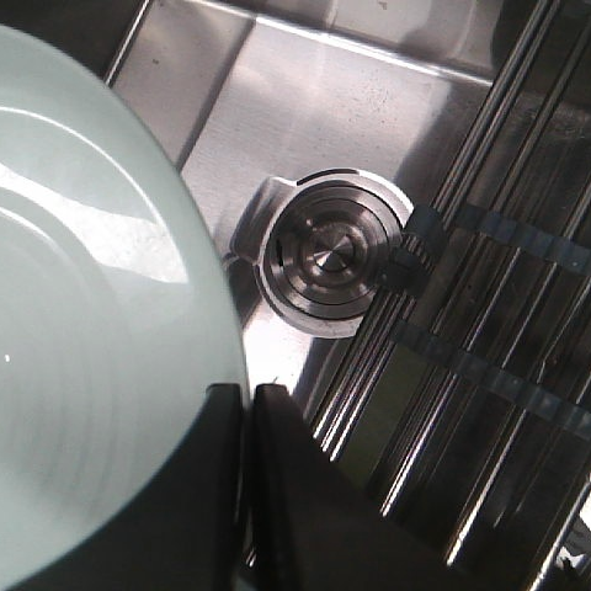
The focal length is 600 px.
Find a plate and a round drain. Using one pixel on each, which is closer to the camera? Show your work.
Plate: at (46, 319), depth ≈ 15.6 cm
Round drain: at (333, 237), depth ≈ 50.0 cm
Depths: 15.6 < 50.0
Closer: plate
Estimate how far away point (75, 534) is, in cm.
14.8
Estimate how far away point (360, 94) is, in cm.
50.8
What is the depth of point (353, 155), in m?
0.505
